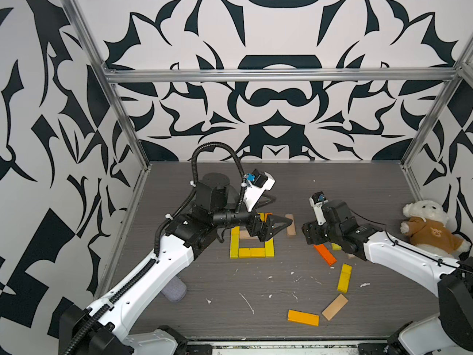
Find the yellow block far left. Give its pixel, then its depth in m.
(234, 248), 0.961 m
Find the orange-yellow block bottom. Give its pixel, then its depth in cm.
(302, 318), 82.0 cm
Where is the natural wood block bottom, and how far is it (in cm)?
(335, 306), 83.9 cm
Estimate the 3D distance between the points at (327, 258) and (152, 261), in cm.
62.7
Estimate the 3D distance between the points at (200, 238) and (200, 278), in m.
0.424
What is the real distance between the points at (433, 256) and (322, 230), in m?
0.309
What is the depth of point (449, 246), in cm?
91.4
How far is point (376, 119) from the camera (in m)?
1.117
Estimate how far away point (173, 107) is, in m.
1.052
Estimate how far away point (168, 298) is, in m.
0.840
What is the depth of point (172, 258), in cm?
49.2
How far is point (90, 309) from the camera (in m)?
0.417
